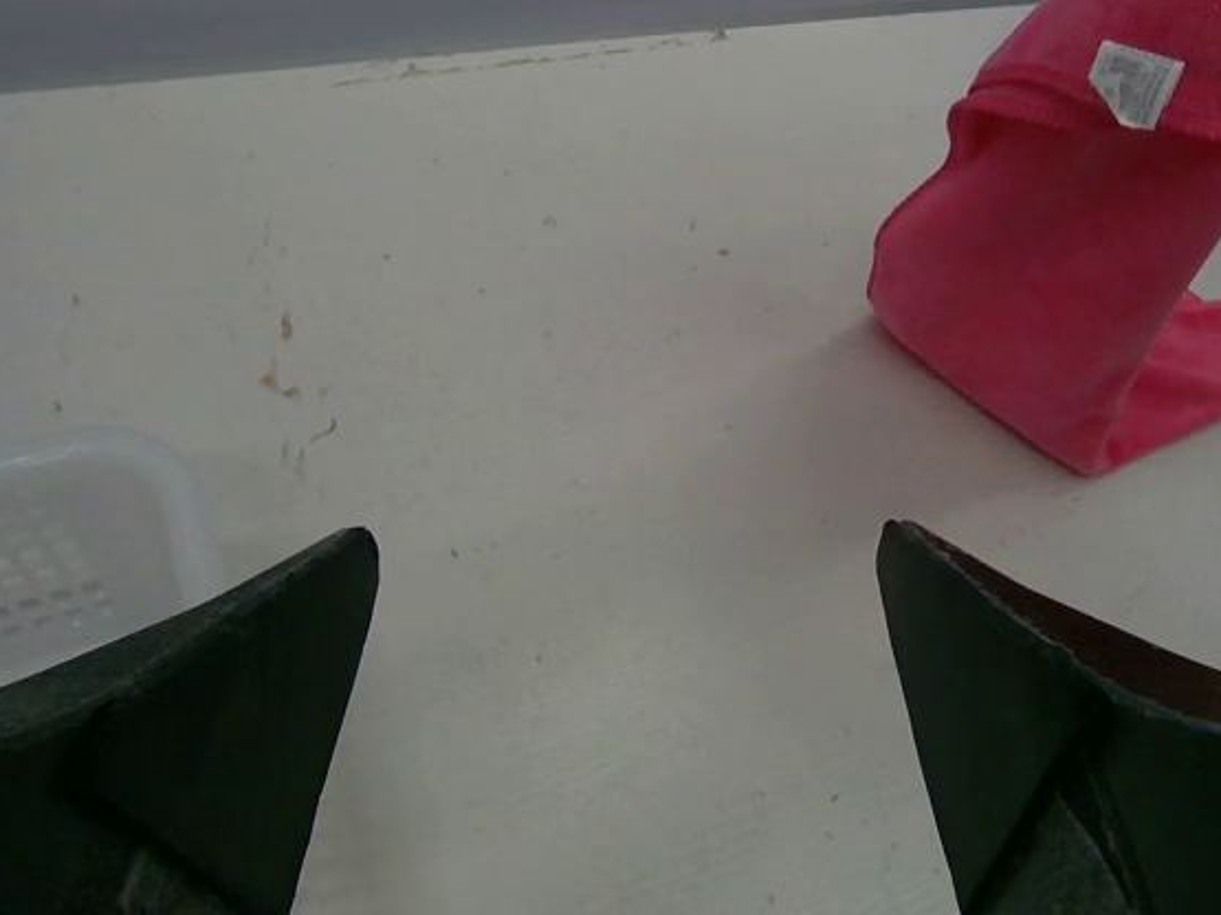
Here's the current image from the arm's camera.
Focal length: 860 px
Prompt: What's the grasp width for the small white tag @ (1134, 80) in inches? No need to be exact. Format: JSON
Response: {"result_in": 1}

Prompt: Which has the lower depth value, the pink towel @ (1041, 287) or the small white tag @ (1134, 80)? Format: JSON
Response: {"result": "small white tag"}

